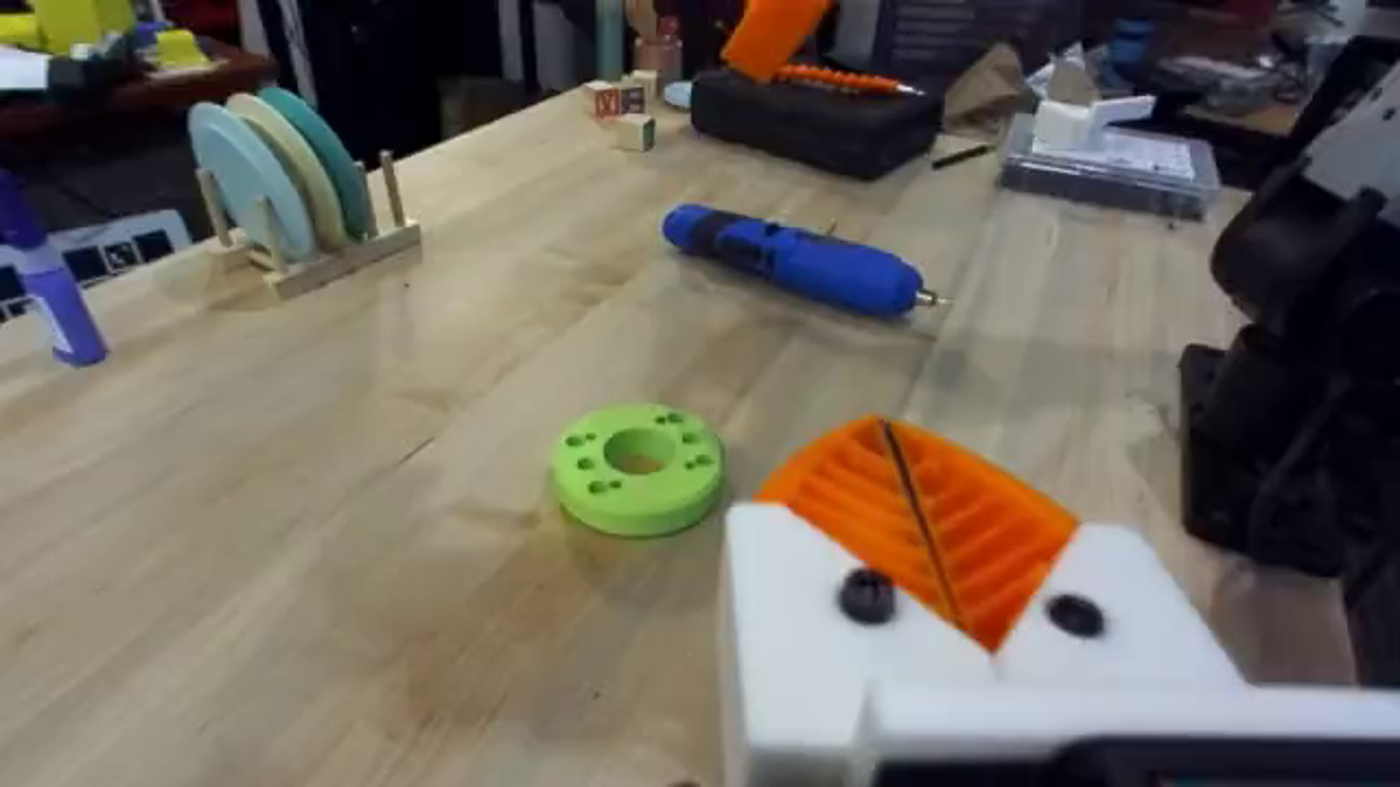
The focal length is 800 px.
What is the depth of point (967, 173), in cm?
83.3
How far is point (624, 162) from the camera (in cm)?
80.5
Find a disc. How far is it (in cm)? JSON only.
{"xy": [235, 154], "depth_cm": 52.3}
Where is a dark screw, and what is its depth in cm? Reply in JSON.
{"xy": [1072, 611], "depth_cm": 11.0}
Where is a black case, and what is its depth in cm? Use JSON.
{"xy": [854, 134], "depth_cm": 76.8}
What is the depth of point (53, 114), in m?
1.17
